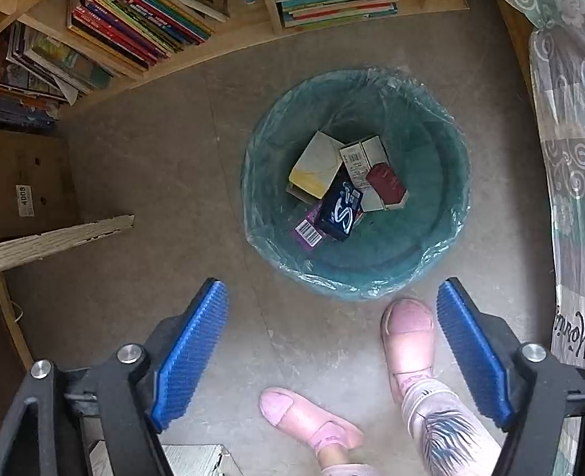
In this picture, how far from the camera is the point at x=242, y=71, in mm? Around 583 millimeters
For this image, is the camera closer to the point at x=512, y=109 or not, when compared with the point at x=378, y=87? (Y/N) N
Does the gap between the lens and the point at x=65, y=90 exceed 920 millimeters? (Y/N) N
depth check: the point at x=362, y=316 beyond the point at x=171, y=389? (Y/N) Y
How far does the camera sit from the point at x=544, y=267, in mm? Around 598 millimeters
